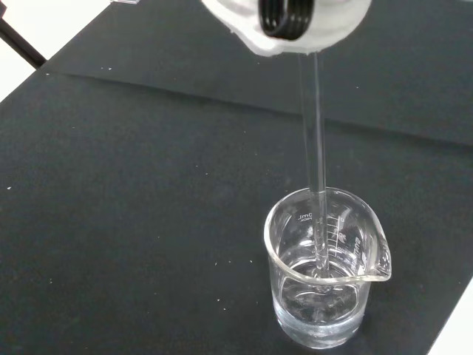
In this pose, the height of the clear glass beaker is 100 millimetres.
